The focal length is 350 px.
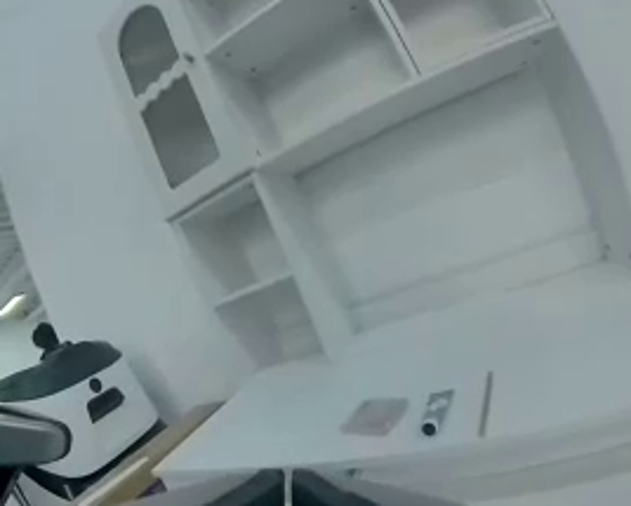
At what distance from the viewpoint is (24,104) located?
57.67 inches

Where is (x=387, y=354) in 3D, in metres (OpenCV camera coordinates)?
(0.163, 0.224, 0.771)

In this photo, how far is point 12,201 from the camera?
5.282 ft

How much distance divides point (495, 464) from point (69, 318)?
6.196ft

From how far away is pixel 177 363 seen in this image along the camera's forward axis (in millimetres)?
1312

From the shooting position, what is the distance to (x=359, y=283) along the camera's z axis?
1023 mm

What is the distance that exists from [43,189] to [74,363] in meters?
0.991

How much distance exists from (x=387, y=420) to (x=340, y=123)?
1.906 feet

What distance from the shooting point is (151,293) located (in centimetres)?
130.6

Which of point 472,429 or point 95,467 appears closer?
point 472,429

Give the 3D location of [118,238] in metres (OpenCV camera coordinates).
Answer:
(-0.797, -0.070, 1.328)

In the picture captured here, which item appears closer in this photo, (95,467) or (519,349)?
(519,349)

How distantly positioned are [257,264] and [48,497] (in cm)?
104.3

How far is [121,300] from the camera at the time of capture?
137.3 centimetres

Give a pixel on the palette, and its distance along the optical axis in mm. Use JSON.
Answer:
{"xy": [377, 417], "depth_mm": 504}

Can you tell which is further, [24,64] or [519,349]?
[24,64]

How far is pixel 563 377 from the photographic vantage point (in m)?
0.417

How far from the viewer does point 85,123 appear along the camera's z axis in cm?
131.0
